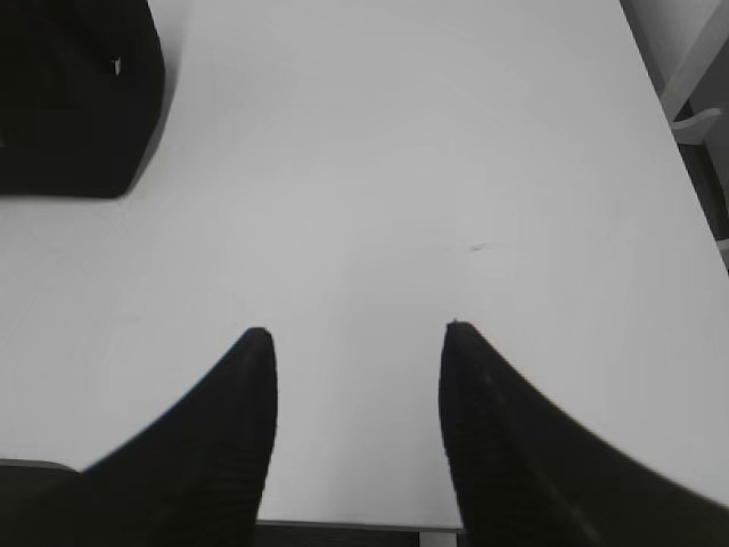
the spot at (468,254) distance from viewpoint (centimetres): 38.4
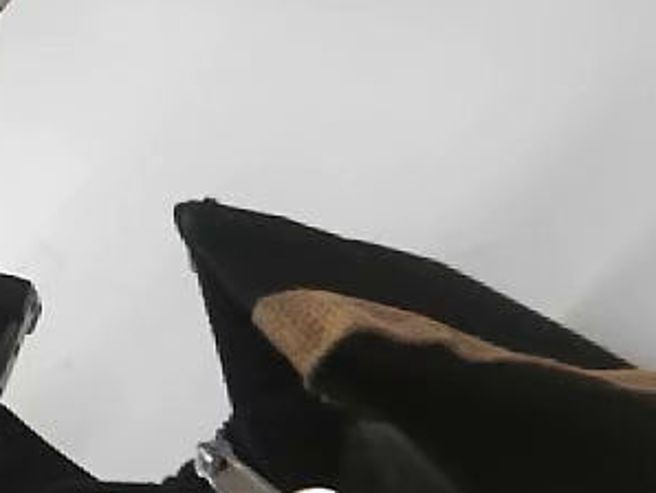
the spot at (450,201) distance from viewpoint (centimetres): 44.9
